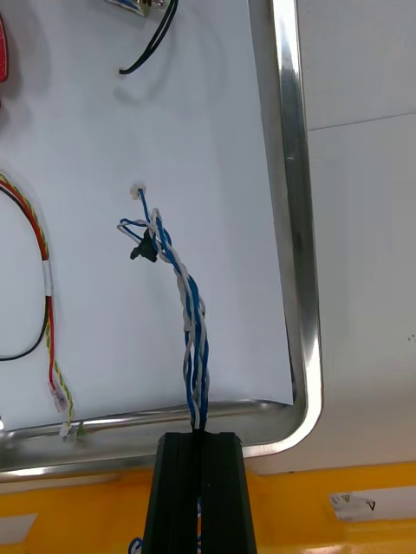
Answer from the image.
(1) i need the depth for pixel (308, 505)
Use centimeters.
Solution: The camera is 22.4 centimeters from pixel (308, 505).
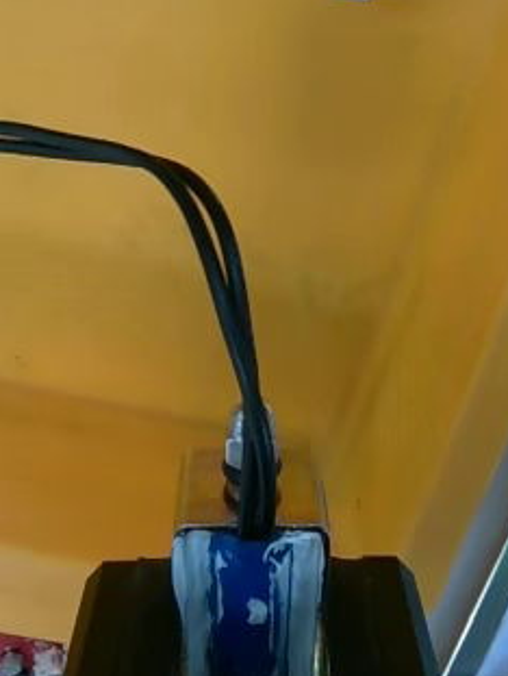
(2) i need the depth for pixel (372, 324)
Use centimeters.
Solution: The camera is 28.4 centimeters from pixel (372, 324).
